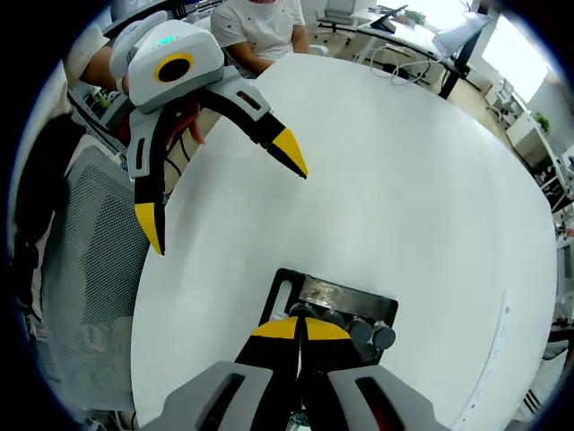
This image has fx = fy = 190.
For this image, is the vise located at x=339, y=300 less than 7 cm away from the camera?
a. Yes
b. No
b
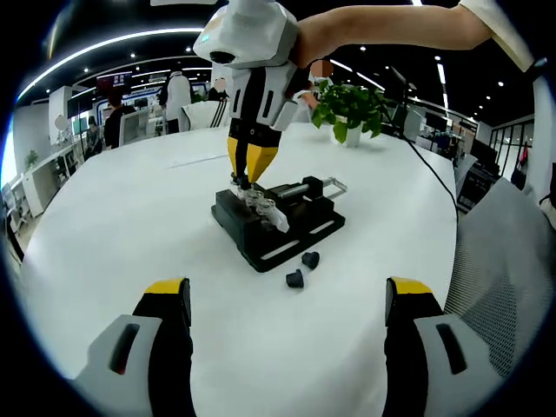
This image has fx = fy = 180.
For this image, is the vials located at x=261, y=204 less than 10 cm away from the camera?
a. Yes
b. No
b
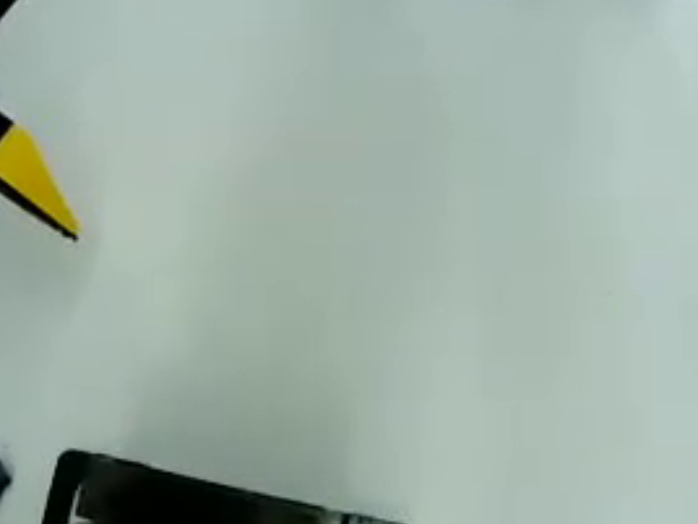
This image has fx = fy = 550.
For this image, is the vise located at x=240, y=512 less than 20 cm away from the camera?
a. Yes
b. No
a
